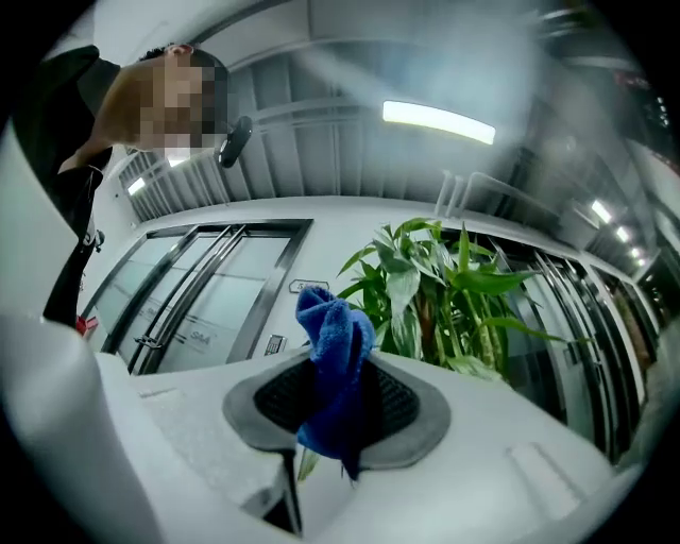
1. Locate a plant with one point.
column 457, row 299
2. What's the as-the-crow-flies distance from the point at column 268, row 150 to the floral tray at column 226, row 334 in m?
I can't find the floral tray in this picture.
3. Find the distance between the point at column 205, row 213 and the camera. In m, please.
Roughly 2.12m
